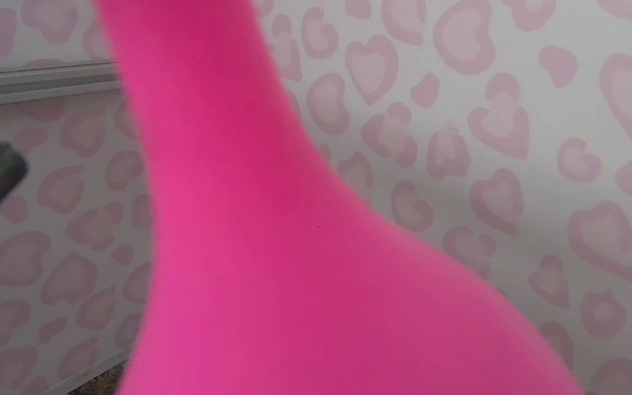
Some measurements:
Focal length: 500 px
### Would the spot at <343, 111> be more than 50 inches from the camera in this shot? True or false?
False.

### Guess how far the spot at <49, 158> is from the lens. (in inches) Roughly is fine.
26

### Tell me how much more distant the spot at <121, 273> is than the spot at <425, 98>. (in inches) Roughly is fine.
11

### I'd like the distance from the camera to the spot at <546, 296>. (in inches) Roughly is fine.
19

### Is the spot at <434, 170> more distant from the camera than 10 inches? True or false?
True.

